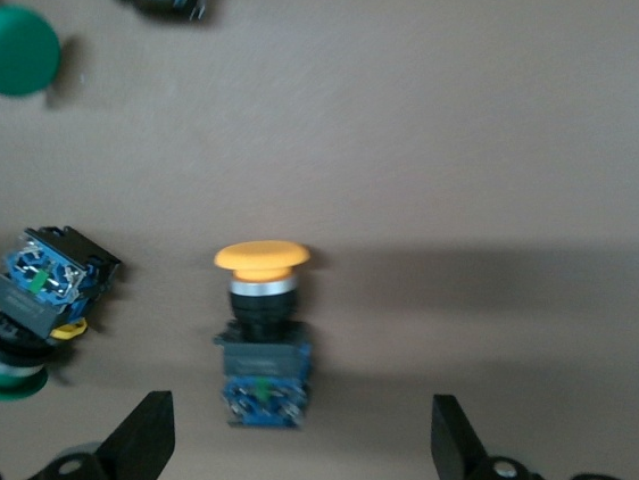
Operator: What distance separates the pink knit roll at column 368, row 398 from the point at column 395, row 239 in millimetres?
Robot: I'd need a view that shows the pink knit roll, and this one doesn't.
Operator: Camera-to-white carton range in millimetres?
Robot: I can't spot any white carton.
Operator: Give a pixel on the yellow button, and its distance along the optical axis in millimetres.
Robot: column 264, row 333, 191 millimeters
